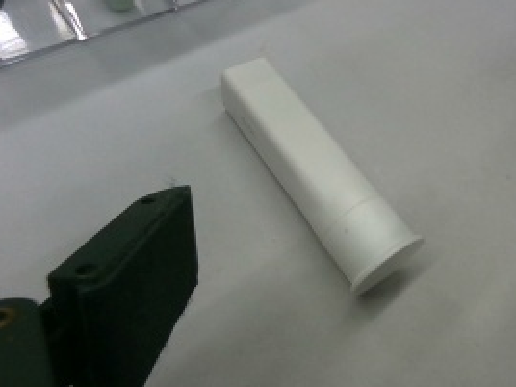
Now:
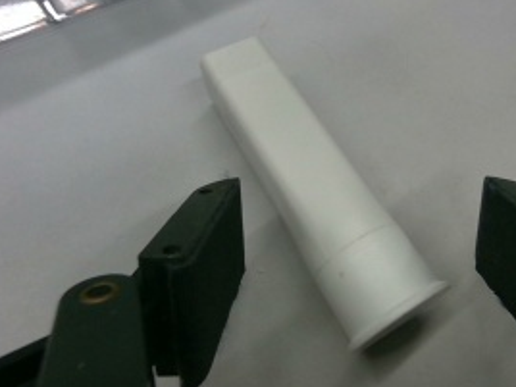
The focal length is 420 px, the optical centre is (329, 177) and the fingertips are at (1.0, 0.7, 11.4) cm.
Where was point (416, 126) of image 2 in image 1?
[389, 129]
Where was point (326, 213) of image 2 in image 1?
[332, 187]
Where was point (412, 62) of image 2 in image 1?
[384, 80]
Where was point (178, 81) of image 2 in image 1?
[194, 92]
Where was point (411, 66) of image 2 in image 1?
[383, 83]
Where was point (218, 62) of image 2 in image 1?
[236, 76]
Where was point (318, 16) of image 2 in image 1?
[307, 41]
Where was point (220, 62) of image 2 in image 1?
[238, 76]
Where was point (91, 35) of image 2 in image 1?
[114, 52]
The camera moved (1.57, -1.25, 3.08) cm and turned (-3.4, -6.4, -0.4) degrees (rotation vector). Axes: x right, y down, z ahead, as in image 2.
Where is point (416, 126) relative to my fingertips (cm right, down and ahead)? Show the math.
In image 1: (389, 129)
Lens distortion: small
Without the rotation = (389, 129) rotated by (3.4, 6.4, 0.4) degrees = (439, 103)
Shift in x = 439 − 416 = 23 px
Pixels from centre = 439 − 329 = 110 px
Depth = (focal length × move right − pixels from centre × move ahead) ÷ shift = (420 × 1.57 − 110 × 3.08) ÷ 23 = (659.4 − 338.8) ÷ 23 = 320.6 ÷ 23 = 13.9 cm
Right of the camera = (x − centre x) × depth ÷ focal length = (416 − 329) × 13.9 ÷ 420 = 2.9 cm
Down from the camera = (y − centre y) × depth ÷ focal length = (126 − 177) × 13.9 ÷ 420 = -1.7 cm
Offset = (right, down, depth) − fingertips = (2.9, -1.7, 13.9) − (1.0, 0.7, 11.4) = (1.9, -2.4, 2.5) cm
Between the fingers? no
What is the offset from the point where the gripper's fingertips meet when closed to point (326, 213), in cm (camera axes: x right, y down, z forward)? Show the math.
In image 1: (332, 187)
Lens distortion: small
Without the rotation = (332, 187) rotated by (3.4, 6.4, 0.4) degrees = (379, 162)
Shift in x = 379 − 326 = 53 px
Pixels from centre = 379 − 329 = 50 px
Depth = (focal length × move right − pixels from centre × move ahead) ÷ shift = (420 × 1.57 − 50 × 3.08) ÷ 53 = (659.4 − 154) ÷ 53 = 505.4 ÷ 53 = 9.5 cm
Right of the camera = (x − centre x) × depth ÷ focal length = (326 − 329) × 9.5 ÷ 420 = -0.1 cm
Down from the camera = (y − centre y) × depth ÷ focal length = (213 − 177) × 9.5 ÷ 420 = 0.8 cm
Offset = (right, down, depth) − fingertips = (-0.1, 0.8, 9.5) − (1.0, 0.7, 11.4) = (-1.1, 0.1, -1.9) cm
Between the fingers? yes
